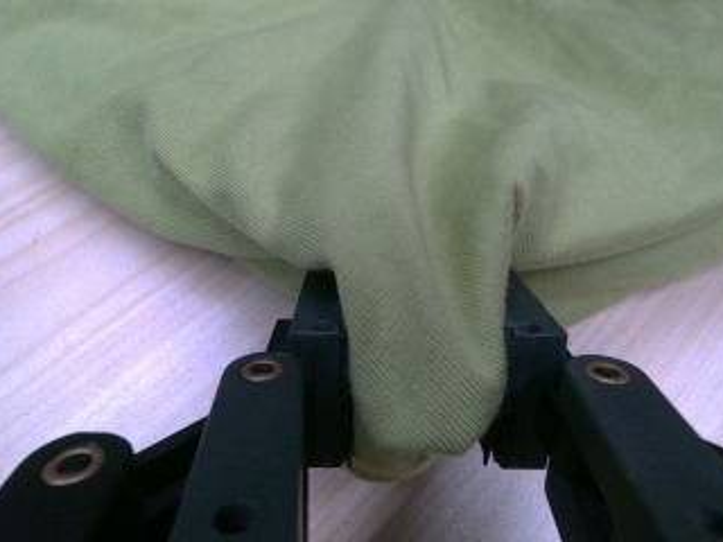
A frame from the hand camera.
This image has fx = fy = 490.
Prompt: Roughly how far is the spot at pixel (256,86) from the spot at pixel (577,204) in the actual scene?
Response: about 0.080m

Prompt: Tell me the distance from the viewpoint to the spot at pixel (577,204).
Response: about 0.091m

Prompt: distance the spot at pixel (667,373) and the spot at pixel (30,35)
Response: about 0.192m

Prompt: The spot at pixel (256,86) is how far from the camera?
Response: about 0.121m

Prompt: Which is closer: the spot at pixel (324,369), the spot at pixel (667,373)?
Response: the spot at pixel (324,369)

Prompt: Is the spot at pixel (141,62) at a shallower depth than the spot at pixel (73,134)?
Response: no

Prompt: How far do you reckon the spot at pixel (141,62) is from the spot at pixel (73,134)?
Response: about 0.032m

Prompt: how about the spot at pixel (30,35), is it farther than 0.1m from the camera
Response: yes

